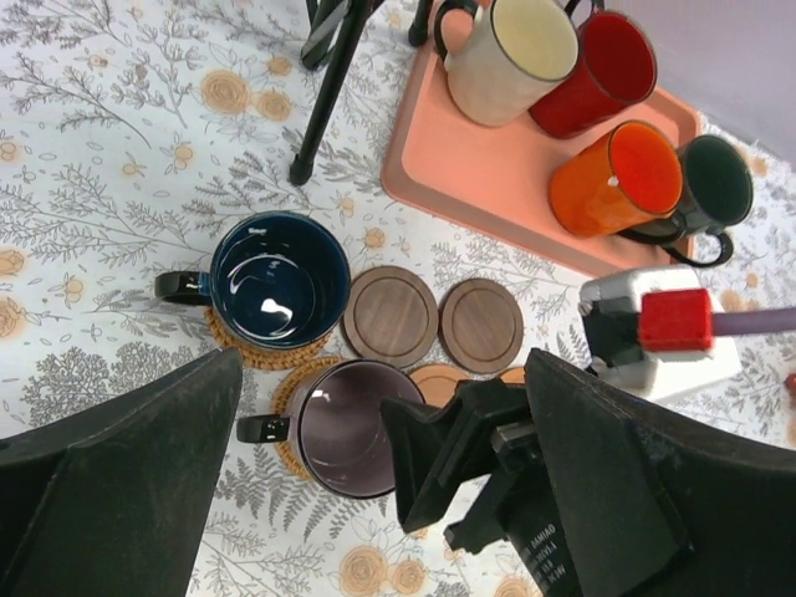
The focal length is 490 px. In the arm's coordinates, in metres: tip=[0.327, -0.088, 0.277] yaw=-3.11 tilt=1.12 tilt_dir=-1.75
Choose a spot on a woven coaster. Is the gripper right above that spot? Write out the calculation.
Woven coaster: at (255, 357)
Spot straight below the gripper: (262, 384)
Offset right in the image: about -0.007 m
Offset up in the image: about 0.020 m
Image right, in the arm's axes = (cos(yaw), sin(yaw)) = (cos(-3.11), sin(-3.11)) = (-1.000, -0.032)
Image up, in the arm's axes = (-sin(yaw), cos(yaw)) = (0.032, -1.000)
Move = offset right * image right + offset up * image up = -0.007 * (-1.000, -0.032) + 0.020 * (0.032, -1.000) = (0.008, -0.020) m
Goal = tip + move = (0.327, -0.088) + (0.008, -0.020) = (0.335, -0.108) m
Length of the move = sqrt(0.008^2 + (-0.020)^2) = 0.022 m
Lined up (within 0.02 m)? 0.022 >= 0.02, so no
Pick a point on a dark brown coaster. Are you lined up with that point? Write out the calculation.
Dark brown coaster: at (481, 316)
Spot straight below the gripper: (262, 384)
Offset right in the image: about 0.195 m
Offset up in the image: about 0.065 m
Image right, in the arm's axes = (cos(yaw), sin(yaw)) = (cos(-3.11), sin(-3.11)) = (-1.000, -0.032)
Image up, in the arm's axes = (-sin(yaw), cos(yaw)) = (0.032, -1.000)
Move = offset right * image right + offset up * image up = 0.195 * (-1.000, -0.032) + 0.065 * (0.032, -1.000) = (-0.193, -0.071) m
Goal = tip + move = (0.327, -0.088) + (-0.193, -0.071) = (0.134, -0.159) m
Length of the move = sqrt((-0.193)^2 + (-0.071)^2) = 0.206 m
Lined up (within 0.02 m)? 0.206 >= 0.02, so no
